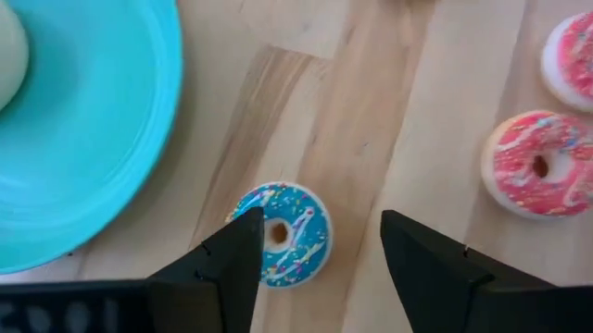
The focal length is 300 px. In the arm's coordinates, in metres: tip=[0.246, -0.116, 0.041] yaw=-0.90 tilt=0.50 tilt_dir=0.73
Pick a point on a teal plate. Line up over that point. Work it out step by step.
Teal plate: at (83, 129)
Going straight down, the gripper lands at: (324, 220)
Error right in the picture ≈ -0.131 m
Error up in the picture ≈ 0.049 m
Picture right, in the arm's axes = (cos(yaw), sin(yaw)) = (cos(-0.90), sin(-0.90)) = (0.622, -0.783)
Picture up, in the arm's axes = (-sin(yaw), cos(yaw)) = (0.783, 0.622)
Move = error right · picture right + error up · picture up = -0.131 · (0.622, -0.783) + 0.049 · (0.783, 0.622) = (-0.043, 0.133) m
Target = tip + move = (0.246, -0.116) + (-0.043, 0.133) = (0.203, 0.017) m
Length of the move = √((-0.043)² + 0.133²) = 0.140 m
Lined up before the move (within 0.02 m)? 0.140 ≥ 0.02, so no
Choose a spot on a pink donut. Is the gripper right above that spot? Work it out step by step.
Pink donut: at (574, 60)
Going straight down, the gripper lands at: (324, 220)
Error right in the picture ≈ 0.112 m
Error up in the picture ≈ 0.068 m
Picture right, in the arm's axes = (cos(yaw), sin(yaw)) = (cos(-0.90), sin(-0.90)) = (0.622, -0.783)
Picture up, in the arm's axes = (-sin(yaw), cos(yaw)) = (0.783, 0.622)
Move = error right · picture right + error up · picture up = 0.112 · (0.622, -0.783) + 0.068 · (0.783, 0.622) = (0.123, -0.045) m
Target = tip + move = (0.246, -0.116) + (0.123, -0.045) = (0.369, -0.161) m
Length of the move = √(0.123² + (-0.045)²) = 0.131 m
Lined up (within 0.02 m)? 0.131 ≥ 0.02, so no
